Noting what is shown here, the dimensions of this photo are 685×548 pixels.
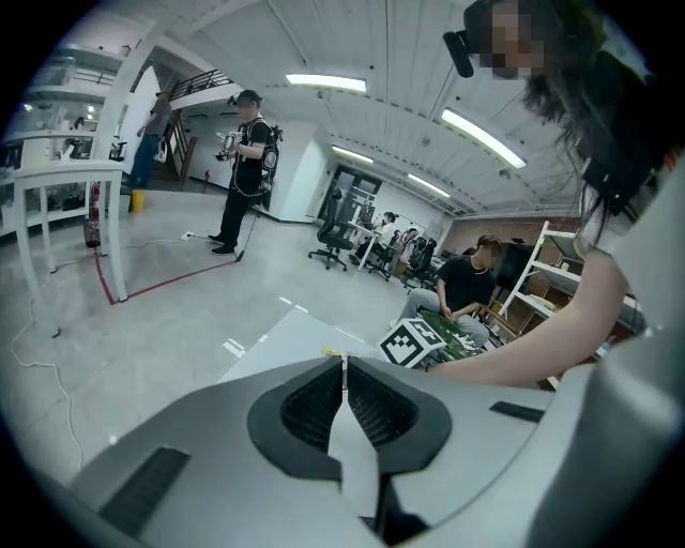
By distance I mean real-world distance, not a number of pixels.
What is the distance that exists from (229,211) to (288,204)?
2863 millimetres

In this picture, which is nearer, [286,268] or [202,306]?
[202,306]

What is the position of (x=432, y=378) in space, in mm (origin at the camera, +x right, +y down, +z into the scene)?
(48, 56, 73)

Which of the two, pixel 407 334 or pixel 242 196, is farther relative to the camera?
pixel 242 196

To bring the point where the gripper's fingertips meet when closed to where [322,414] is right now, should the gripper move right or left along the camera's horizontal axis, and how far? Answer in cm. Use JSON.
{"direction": "left", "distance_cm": 2.0}

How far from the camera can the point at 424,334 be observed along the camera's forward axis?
219 mm

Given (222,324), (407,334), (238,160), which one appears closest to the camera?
(407,334)

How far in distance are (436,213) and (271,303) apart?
5016 millimetres

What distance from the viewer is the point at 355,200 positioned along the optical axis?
4729mm

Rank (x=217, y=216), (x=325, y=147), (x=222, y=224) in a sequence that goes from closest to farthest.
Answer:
1. (x=222, y=224)
2. (x=217, y=216)
3. (x=325, y=147)

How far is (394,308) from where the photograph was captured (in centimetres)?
211.4

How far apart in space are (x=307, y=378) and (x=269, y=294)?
135.6 cm

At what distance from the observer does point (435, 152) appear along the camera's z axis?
256.3 cm

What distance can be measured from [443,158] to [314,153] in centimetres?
319.5

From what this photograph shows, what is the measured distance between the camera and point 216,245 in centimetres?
154.1

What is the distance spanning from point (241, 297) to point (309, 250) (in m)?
1.853

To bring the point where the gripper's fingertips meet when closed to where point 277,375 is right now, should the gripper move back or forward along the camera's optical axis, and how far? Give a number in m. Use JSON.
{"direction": "back", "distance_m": 0.037}

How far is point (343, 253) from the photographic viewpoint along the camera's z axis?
11.921ft

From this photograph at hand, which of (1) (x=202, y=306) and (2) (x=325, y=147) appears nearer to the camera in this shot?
(1) (x=202, y=306)

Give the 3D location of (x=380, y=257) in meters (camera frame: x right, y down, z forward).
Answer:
(0.700, -0.379, 3.139)

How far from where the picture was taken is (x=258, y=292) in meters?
1.236

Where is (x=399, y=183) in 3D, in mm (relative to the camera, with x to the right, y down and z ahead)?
(1613, -2755, 4257)

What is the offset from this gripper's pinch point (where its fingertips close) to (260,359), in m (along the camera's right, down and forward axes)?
(-0.217, 0.152, 0.238)

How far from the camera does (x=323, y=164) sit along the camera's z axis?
4.408 metres

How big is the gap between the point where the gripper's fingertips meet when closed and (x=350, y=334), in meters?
1.240

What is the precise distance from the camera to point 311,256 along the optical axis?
2486 mm

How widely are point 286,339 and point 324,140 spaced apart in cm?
525.2
